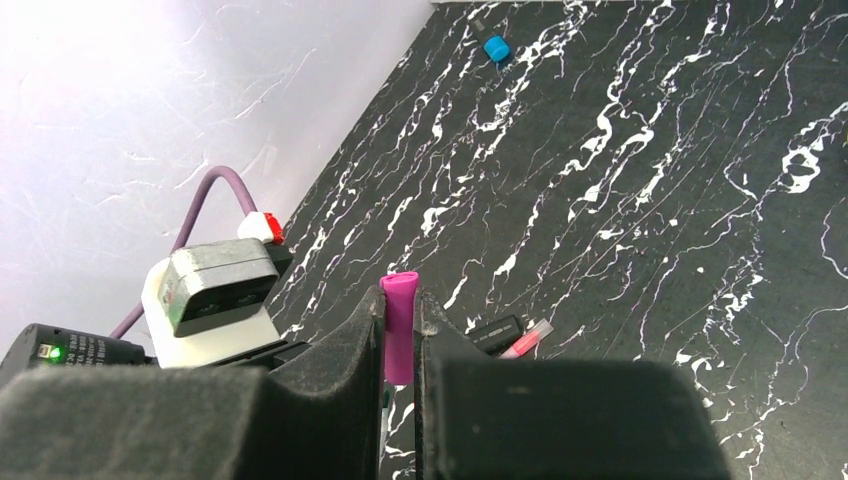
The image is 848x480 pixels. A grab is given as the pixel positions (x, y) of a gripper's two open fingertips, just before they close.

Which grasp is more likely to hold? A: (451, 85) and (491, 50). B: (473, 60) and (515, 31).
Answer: B

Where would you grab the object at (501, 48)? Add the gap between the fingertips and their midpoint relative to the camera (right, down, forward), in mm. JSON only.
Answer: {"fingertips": [[482, 60], [511, 38]], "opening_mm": 48, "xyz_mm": [99, -269, 596]}

